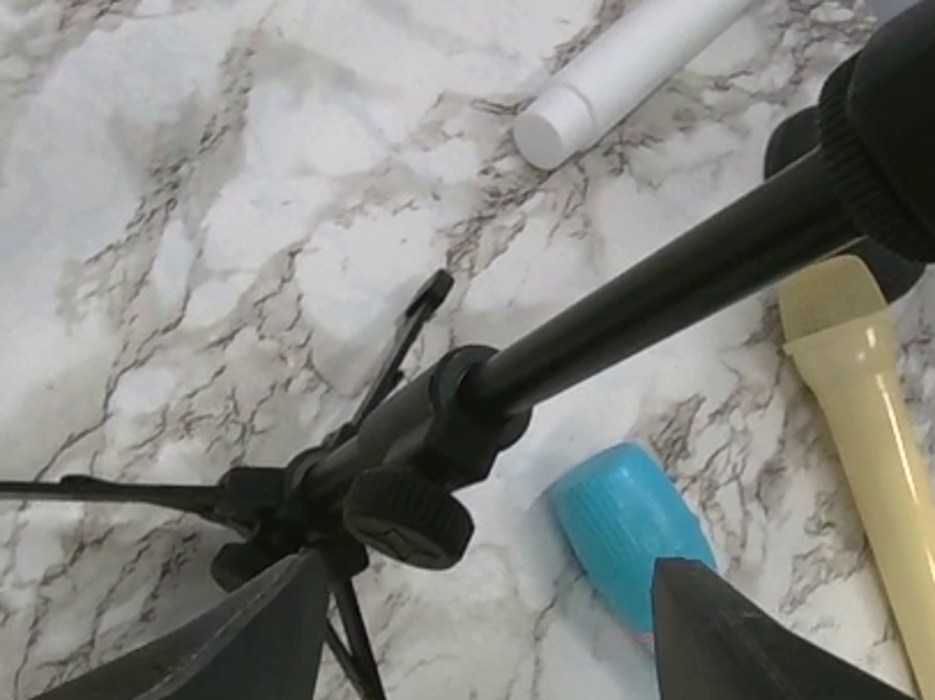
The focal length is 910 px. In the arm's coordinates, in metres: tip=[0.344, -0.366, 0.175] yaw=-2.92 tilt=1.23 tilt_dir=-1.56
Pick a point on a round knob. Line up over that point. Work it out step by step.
Round knob: at (401, 514)
Going straight down, the gripper lands at: (256, 658)
Gap right in the picture ≈ -0.017 m, ignoring height (the point only appears right of the landing spot because of the viewpoint)
Gap up in the picture ≈ 0.010 m
Picture right, in the arm's axes = (cos(yaw), sin(yaw)) = (cos(-2.92), sin(-2.92)) = (-0.976, -0.220)
Picture up, in the arm's axes = (-sin(yaw), cos(yaw)) = (0.220, -0.976)
Move = gap right * picture right + gap up * picture up = -0.017 * (-0.976, -0.220) + 0.010 * (0.220, -0.976) = (0.019, -0.006) m
Target = tip + move = (0.344, -0.366) + (0.019, -0.006) = (0.363, -0.372) m
Distance to move = sqrt(0.019^2 + (-0.006)^2) = 0.01992 m
Lined up already (within 0.02 m)? 0.01992 < 0.02, so yes
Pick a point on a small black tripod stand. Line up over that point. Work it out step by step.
Small black tripod stand: at (247, 498)
Going straight down, the gripper lands at: (256, 658)
Gap right in the picture ≈ -0.022 m
Gap up in the picture ≈ 0.033 m
Picture right, in the arm's axes = (cos(yaw), sin(yaw)) = (cos(-2.92), sin(-2.92)) = (-0.976, -0.220)
Picture up, in the arm's axes = (-sin(yaw), cos(yaw)) = (0.220, -0.976)
Move = gap right * picture right + gap up * picture up = -0.022 * (-0.976, -0.220) + 0.033 * (0.220, -0.976) = (0.029, -0.027) m
Target = tip + move = (0.344, -0.366) + (0.029, -0.027) = (0.373, -0.393) m
Distance to move = sqrt(0.029^2 + (-0.027)^2) = 0.040 m
Lined up already (within 0.02 m)? 0.040 >= 0.02, so no
